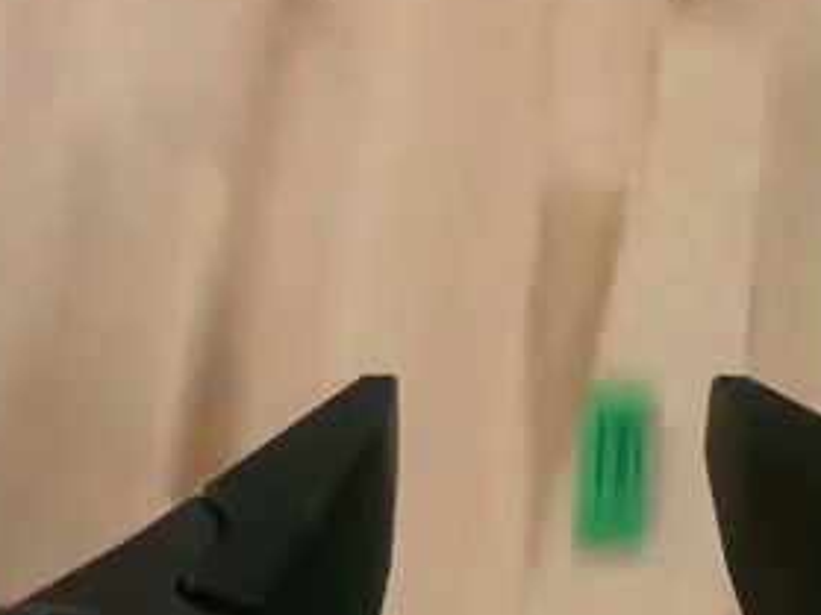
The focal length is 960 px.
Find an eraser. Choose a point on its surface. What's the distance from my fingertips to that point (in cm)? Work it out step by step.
Where the fingertips would meet: at (571, 424), depth ~ 11.0 cm
Eraser: at (616, 466), depth ~ 30.1 cm
Ahead = object depth - fingertip depth = 30.1 - 11.0 = 19.1 cm
Right of the fingertips ~ 3.2 cm
Down from the fingertips ~ 4.7 cm
Total distance = sqrt(ahead**2 + right**2 + down**2) = sqrt(19.1**2 + 3.2**2 + 4.7**2) = 19.9 cm
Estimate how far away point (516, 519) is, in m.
0.28
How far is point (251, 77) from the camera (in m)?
0.27
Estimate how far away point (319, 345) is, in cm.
26.9
